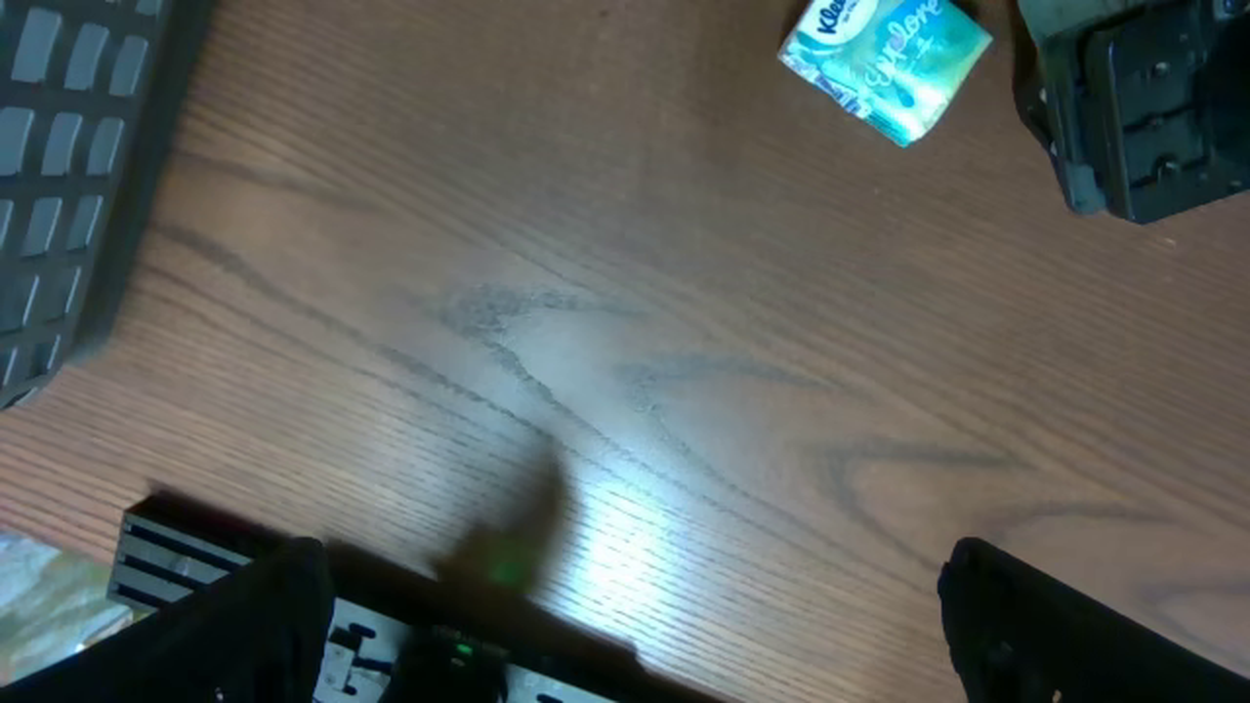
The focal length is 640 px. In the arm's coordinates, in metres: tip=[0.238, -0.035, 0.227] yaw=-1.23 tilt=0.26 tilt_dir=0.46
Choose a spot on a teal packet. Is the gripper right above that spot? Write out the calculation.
Teal packet: pixel (887, 51)
Where the gripper would land: (640, 328)
Offset right in the image ≈ 0.103 m
Offset up in the image ≈ 0.127 m
Image right, in the arm's axes = (cos(yaw), sin(yaw)) = (cos(-1.23), sin(-1.23)) = (0.334, -0.942)
Image up, in the arm's axes = (-sin(yaw), cos(yaw)) = (0.942, 0.334)
Move = offset right × image right + offset up × image up = 0.103 × (0.334, -0.942) + 0.127 × (0.942, 0.334) = (0.154, -0.055) m
Goal = tip + move = (0.238, -0.035) + (0.154, -0.055) = (0.392, -0.090) m
Length of the move = √(0.154² + (-0.055)²) = 0.164 m
Lined up (within 0.02 m)? 0.164 ≥ 0.02, so no
